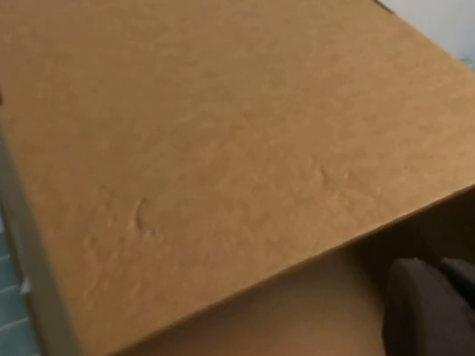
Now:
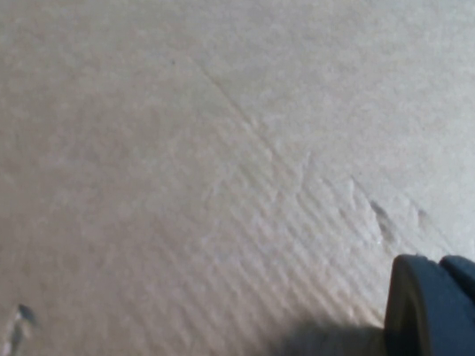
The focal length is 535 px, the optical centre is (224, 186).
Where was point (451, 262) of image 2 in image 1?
on the gripper
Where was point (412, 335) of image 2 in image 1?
on the gripper
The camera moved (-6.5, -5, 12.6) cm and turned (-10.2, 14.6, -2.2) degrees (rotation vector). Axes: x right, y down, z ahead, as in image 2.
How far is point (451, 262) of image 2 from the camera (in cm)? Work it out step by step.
Same point in image 1: it moves with the camera, so can't triangulate
Estimated depth ≈ 10.8 cm
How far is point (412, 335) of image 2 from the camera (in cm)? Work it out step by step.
Same point in image 1: it moves with the camera, so can't triangulate
Estimated depth ≈ 9.8 cm
